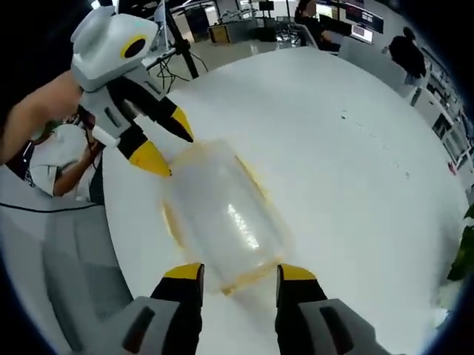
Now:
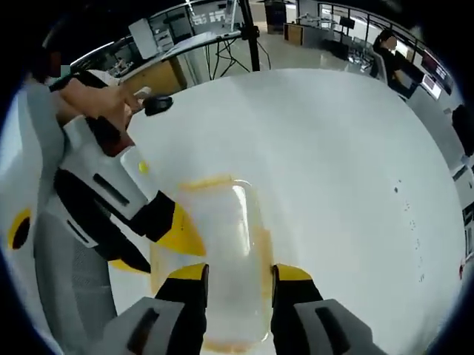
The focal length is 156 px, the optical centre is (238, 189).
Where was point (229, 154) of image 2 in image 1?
[204, 139]
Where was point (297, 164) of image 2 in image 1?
[258, 126]
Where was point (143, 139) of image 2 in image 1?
[124, 160]
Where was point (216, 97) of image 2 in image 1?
hidden
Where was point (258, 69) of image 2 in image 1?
[197, 75]
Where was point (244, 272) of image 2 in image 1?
[252, 215]
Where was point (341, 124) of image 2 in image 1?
[282, 89]
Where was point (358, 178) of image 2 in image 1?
[310, 119]
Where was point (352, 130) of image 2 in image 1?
[293, 90]
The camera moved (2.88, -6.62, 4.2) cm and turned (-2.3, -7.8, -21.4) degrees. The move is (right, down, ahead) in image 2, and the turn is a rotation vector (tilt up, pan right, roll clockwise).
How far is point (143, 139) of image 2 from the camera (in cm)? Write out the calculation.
In image 1: (124, 160)
Lens distortion: too large to triangulate
Depth by eye ≈ 33.1 cm
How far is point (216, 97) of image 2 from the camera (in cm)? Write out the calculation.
In image 1: hidden, so can't triangulate
Depth by eye ≈ 35.2 cm
